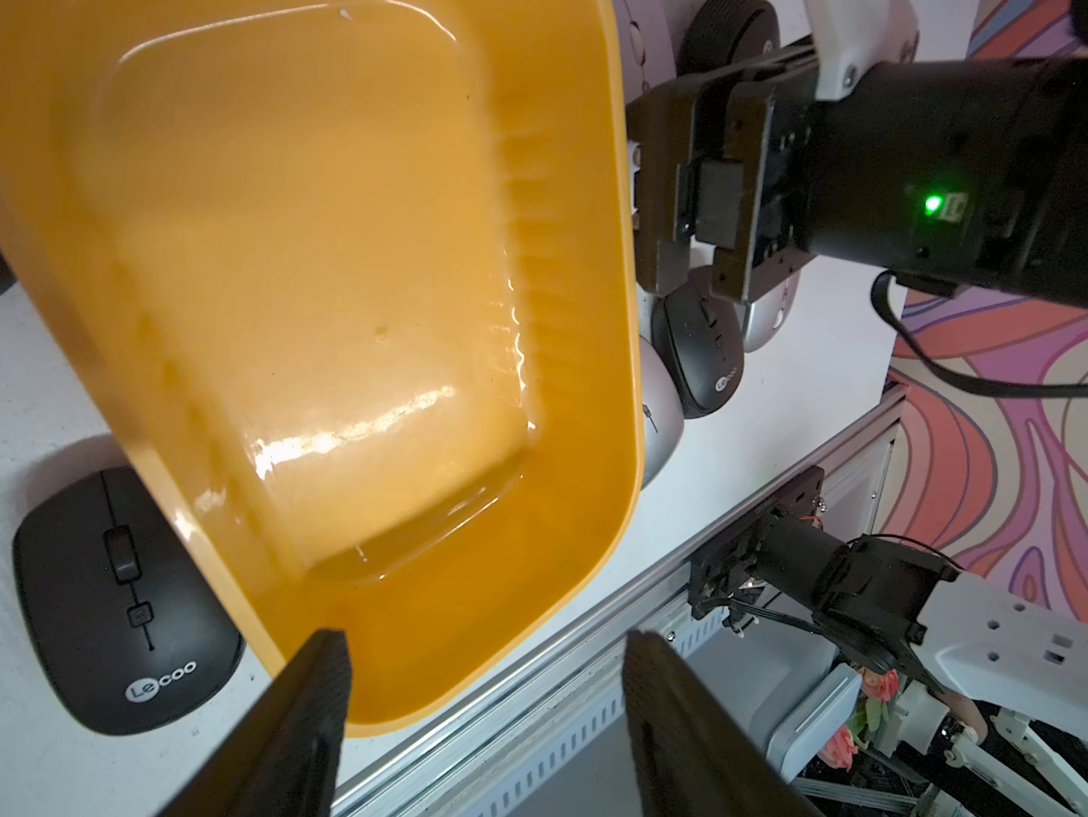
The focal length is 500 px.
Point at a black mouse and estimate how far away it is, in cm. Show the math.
Position in the image: (139, 643)
Opposite edges: (44, 502), (181, 715)
Span in the image = √((181 − 44)² + (715 − 502)²) = 253 px
Real span ≈ 8.4 cm
Distance from the camera = focal length × real span / span in the image = 500 × 8.4 / 253 = 16.6 cm
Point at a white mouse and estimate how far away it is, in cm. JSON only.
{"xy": [661, 419], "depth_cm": 29.4}
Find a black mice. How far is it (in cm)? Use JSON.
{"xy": [697, 335], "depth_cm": 29.5}
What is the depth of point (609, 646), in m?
0.386
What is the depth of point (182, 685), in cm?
17.3
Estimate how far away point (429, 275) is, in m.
0.211
